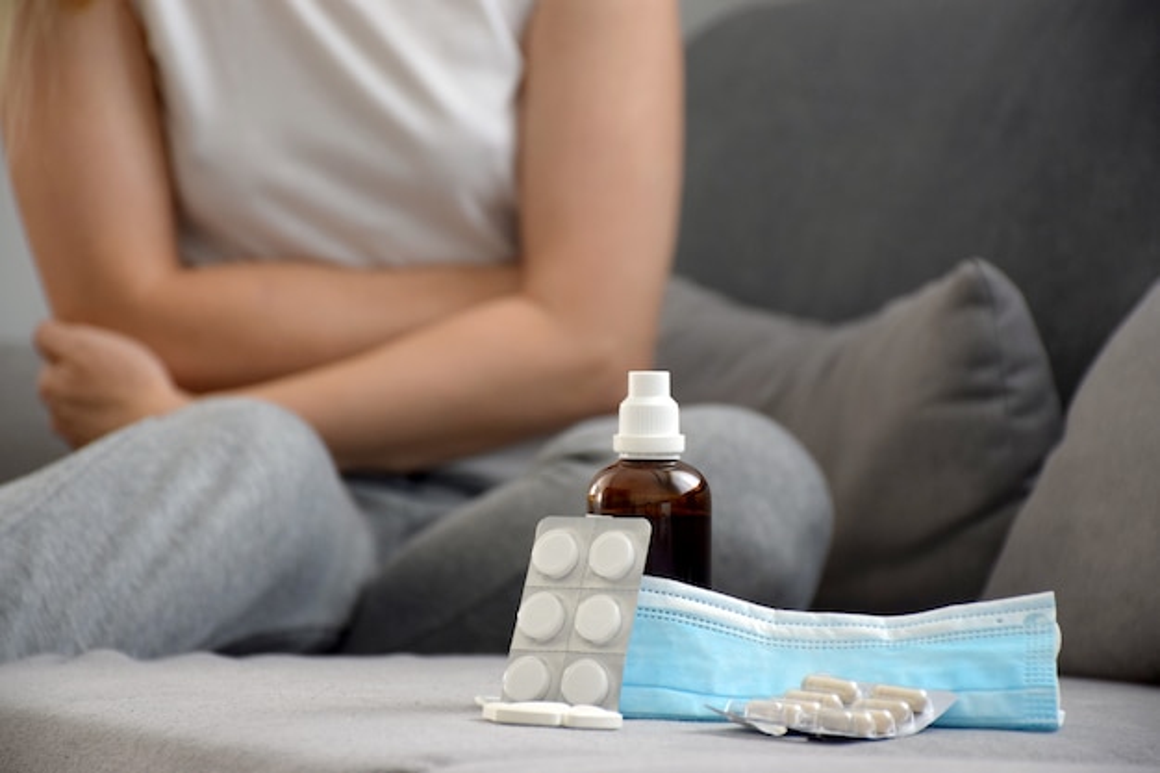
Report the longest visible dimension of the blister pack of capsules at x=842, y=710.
Probably 72 millimetres.
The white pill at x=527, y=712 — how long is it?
close to 26 millimetres
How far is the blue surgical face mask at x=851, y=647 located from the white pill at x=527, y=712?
Just about 124 millimetres.
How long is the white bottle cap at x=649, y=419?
Roughly 29 millimetres.
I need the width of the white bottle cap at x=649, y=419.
I'd put it at 19 millimetres.
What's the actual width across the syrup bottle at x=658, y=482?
Best guess: 39 millimetres.
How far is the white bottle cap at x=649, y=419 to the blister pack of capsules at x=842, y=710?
approx 128 millimetres
